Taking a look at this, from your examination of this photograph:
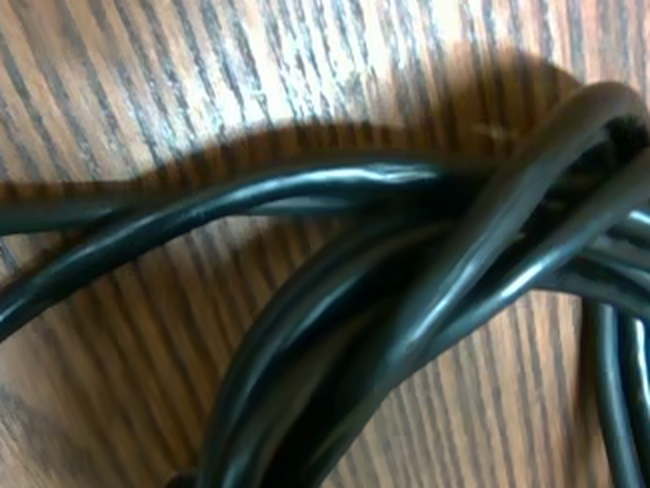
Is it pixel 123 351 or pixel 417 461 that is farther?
pixel 417 461

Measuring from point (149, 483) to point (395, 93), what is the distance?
2.48 inches

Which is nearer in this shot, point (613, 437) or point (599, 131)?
point (599, 131)

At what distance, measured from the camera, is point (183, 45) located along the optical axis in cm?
7.2

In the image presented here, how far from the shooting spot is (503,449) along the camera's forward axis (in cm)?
11.0

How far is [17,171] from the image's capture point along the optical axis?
0.231ft

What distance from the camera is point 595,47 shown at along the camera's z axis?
0.090 metres

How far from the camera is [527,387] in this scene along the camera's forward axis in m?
0.107

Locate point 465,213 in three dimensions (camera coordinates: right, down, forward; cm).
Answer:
(1.7, -0.4, 8.2)

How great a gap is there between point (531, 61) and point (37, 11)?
6.0 cm

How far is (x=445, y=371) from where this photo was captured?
0.328 feet

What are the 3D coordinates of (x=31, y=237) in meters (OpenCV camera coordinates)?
(-0.035, -0.001, 0.073)

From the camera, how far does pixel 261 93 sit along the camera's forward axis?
77mm

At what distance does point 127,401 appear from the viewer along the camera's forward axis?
0.084 meters

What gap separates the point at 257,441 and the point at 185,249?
0.082ft

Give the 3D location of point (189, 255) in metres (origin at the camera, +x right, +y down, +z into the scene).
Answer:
(-0.017, 0.001, 0.080)

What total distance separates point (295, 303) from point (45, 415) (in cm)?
3.7

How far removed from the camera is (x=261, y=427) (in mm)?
75

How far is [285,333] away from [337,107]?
0.028 metres

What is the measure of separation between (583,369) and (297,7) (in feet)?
0.242

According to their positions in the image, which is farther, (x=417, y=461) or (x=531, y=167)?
(x=417, y=461)
